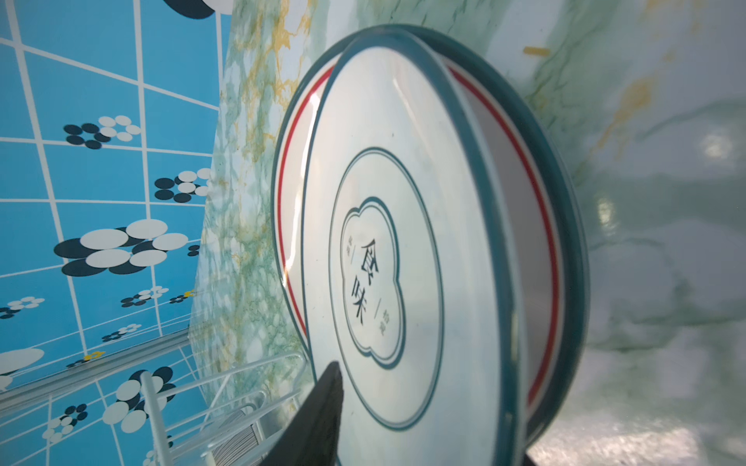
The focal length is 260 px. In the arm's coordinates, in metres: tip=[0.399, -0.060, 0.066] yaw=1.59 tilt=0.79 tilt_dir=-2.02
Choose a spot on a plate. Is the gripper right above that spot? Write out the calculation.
Plate: at (428, 322)
Going straight down, the gripper lands at: (462, 318)
Offset right in the picture ≈ 0.006 m (as if seen from straight overhead; perspective puts the point's pixel left of the landing spot)
Offset up in the picture ≈ 0.016 m
Picture right, in the arm's axes = (cos(yaw), sin(yaw)) = (cos(1.59), sin(1.59)) = (-0.019, 1.000)
Picture up, in the arm's axes = (-sin(yaw), cos(yaw)) = (-1.000, -0.019)
Move = offset right × picture right + offset up × picture up = 0.006 × (-0.019, 1.000) + 0.016 × (-1.000, -0.019) = (-0.016, 0.006) m
Goal = tip + move = (0.399, -0.060) + (-0.016, 0.006) = (0.383, -0.054) m
Distance to move = √((-0.016)² + 0.006²) = 0.017 m
Lined up (within 0.02 m)? 0.017 < 0.02, so yes
